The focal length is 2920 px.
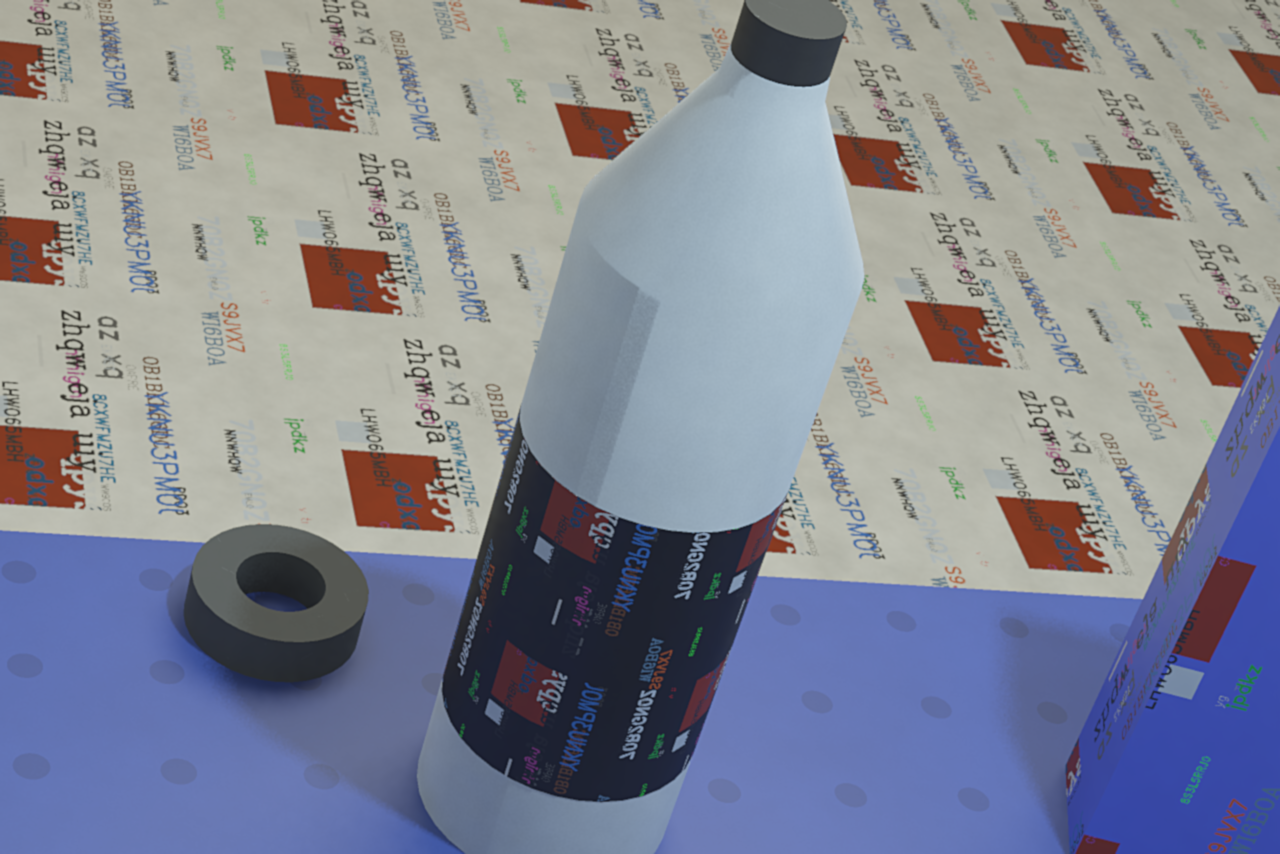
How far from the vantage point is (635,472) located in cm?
86.7

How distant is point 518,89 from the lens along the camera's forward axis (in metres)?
3.208

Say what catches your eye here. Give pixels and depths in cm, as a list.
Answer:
- bottle (650,457): 86.3 cm

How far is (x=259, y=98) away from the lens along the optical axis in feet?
10.023

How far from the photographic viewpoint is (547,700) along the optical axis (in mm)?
922

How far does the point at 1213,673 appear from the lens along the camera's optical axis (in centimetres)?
98.6

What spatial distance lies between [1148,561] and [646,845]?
6.169ft

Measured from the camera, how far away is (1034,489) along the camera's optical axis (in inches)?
111.92

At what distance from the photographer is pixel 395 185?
9.801 feet

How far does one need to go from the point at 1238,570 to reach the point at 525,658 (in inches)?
9.38

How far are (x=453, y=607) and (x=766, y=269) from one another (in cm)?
28.0

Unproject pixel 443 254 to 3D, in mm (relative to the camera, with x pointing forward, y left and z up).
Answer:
(2908, 196, 172)

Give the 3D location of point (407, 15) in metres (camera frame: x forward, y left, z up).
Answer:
(3.277, 0.261, 0.462)

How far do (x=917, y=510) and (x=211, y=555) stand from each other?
1.787 meters

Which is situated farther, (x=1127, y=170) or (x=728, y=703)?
(x=1127, y=170)

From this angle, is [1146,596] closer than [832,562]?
Yes

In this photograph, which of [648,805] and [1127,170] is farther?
[1127,170]

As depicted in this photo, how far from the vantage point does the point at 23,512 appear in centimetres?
243.6
